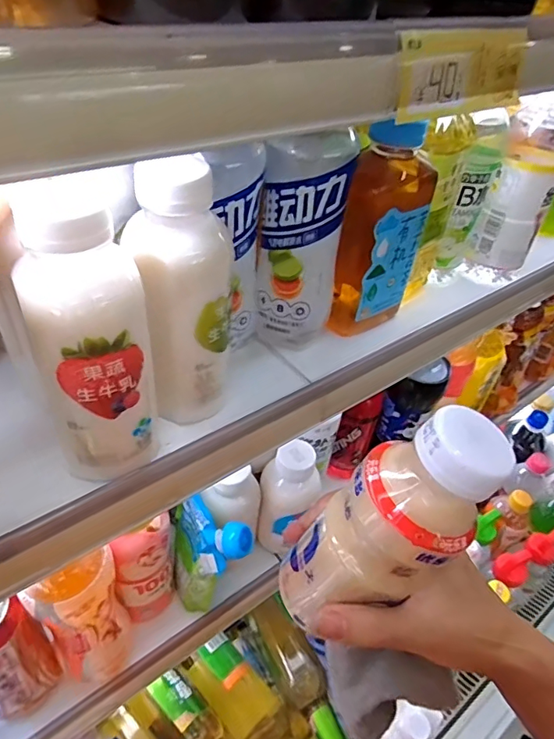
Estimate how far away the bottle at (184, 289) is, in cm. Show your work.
Opposite edges: (156, 159), (214, 414)
Actual size ≈ 16.4 cm
Apparent size = √((214 − 156)² + (414 − 159)²) = 262 px
Focal length ≈ 500 px
Distance from the camera = focal length × actual size / apparent size = 500 × 16.4 / 262 = 31.3 cm
